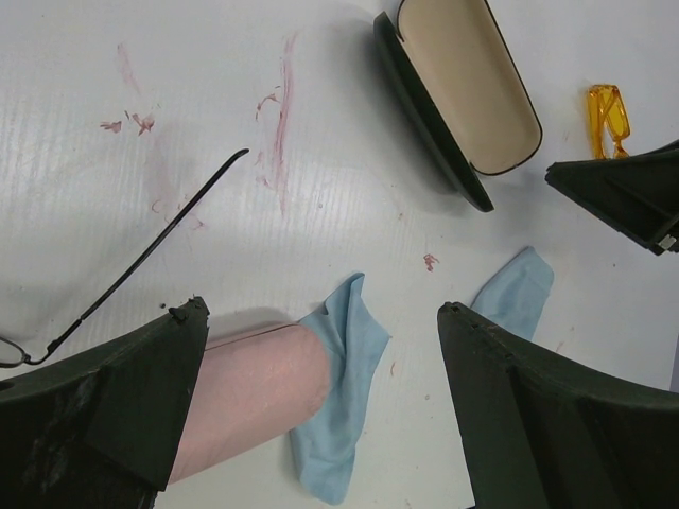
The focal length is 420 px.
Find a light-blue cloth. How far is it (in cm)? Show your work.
Location: (324, 442)
Edge pixels: (302, 485), (359, 274)
Size in the image = √((359 − 302)² + (485 − 274)²) = 219 px
True size ≈ 15.1 cm
Depth = focal length × true size ÷ size in the image = 420 × 15.1 ÷ 219 = 29.0 cm
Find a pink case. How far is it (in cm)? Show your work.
Location: (262, 384)
Edge pixels: (213, 340), (260, 443)
Size in the image = √((260 − 213)² + (443 − 340)²) = 113 px
True size ≈ 6.5 cm
Depth = focal length × true size ÷ size in the image = 420 × 6.5 ÷ 113 = 24.2 cm
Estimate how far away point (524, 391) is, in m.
0.083
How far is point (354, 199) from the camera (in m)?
0.297
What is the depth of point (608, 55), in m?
0.463
